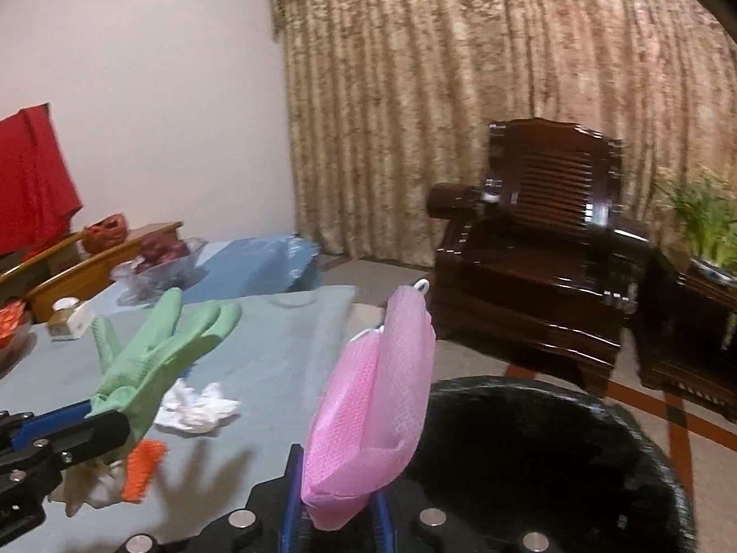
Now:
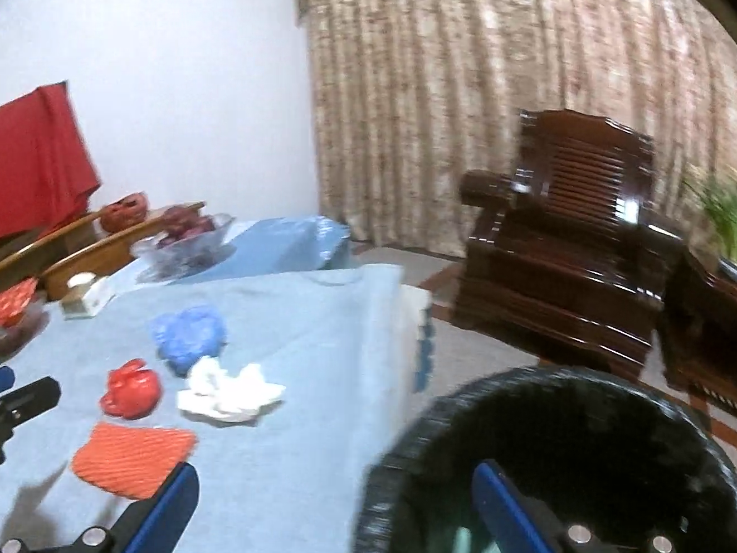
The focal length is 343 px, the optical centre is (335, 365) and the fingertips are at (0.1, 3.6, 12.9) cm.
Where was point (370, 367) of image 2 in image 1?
[313, 383]
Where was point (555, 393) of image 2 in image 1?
[483, 401]
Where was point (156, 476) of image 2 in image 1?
[135, 483]
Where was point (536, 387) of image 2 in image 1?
[462, 397]
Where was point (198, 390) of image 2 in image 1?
[168, 406]
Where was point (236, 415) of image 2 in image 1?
[198, 427]
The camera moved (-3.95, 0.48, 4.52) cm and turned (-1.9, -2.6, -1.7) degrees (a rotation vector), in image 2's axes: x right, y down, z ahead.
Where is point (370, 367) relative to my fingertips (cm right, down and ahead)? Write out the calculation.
Same point in image 1: (313, 383)
Lens distortion: small
Without the rotation = (313, 383) rotated by (1.9, 2.6, 1.7) degrees = (328, 371)
Disparity in x = 328 − 370 = -42 px
Pixels from centre = 328 − 335 = -7 px
Depth = (focal length × move right − pixels from centre × move ahead) / disparity = (343 × (-3.95) − (-7) × 4.52) / (-42) = (-1354.85 − (-31.64)) / (-42) = -1323.21 / (-42) = 31.5 cm
Right of the camera = (x − centre x) × depth / focal length = (370 − 335) × 31.5 / 343 = 3.2 cm
Down from the camera = (y − centre y) × depth / focal length = (367 − 365) × 31.5 / 343 = 0.2 cm
From the fingertips = (right, down, depth) − fingertips = (3.2, 0.2, 31.5) − (0.1, 3.6, 12.9) = (3.1, -3.4, 18.6) cm
Between the fingers? no
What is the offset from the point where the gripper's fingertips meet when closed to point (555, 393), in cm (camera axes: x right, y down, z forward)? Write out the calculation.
Same point in image 1: (483, 401)
Lens distortion: too large to triangulate
Depth ≈ 26.1 cm
Right of the camera ≈ 19.7 cm
Down from the camera ≈ 2.5 cm
From the fingertips = (right, down, depth) − fingertips = (19.7, 2.5, 26.1) − (0.1, 3.6, 12.9) = (19.6, -1.1, 13.2) cm
Between the fingers? no
